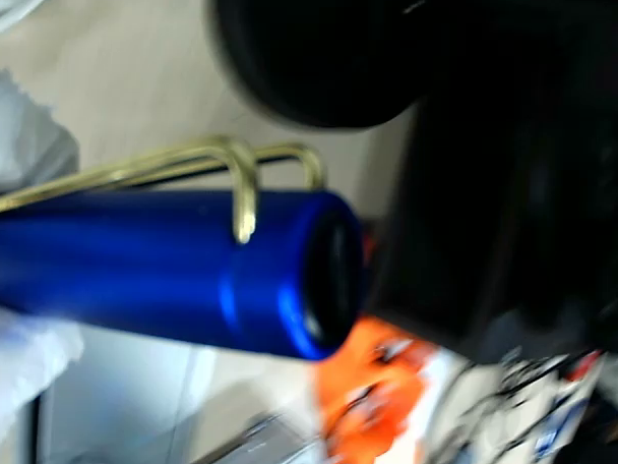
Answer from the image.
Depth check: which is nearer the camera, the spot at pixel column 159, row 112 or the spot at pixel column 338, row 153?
spot at pixel column 159, row 112

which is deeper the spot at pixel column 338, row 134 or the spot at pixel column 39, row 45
spot at pixel column 338, row 134

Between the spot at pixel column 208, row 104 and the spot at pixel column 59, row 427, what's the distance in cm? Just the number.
18

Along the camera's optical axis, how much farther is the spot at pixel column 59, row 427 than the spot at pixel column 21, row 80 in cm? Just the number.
5

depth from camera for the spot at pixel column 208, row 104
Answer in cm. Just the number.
29

